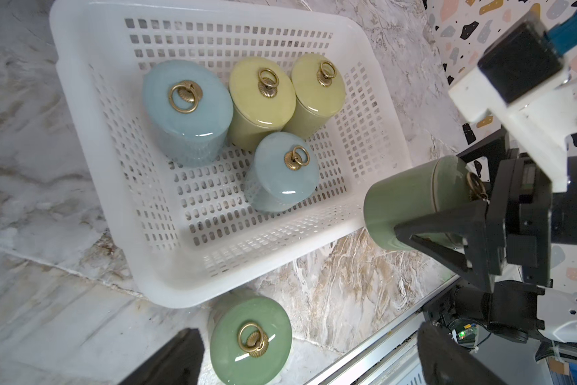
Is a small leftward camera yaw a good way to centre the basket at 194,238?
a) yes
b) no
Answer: a)
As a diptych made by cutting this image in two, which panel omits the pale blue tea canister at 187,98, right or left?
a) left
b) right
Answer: b)
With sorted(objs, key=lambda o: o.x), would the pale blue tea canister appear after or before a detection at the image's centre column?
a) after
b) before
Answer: b)
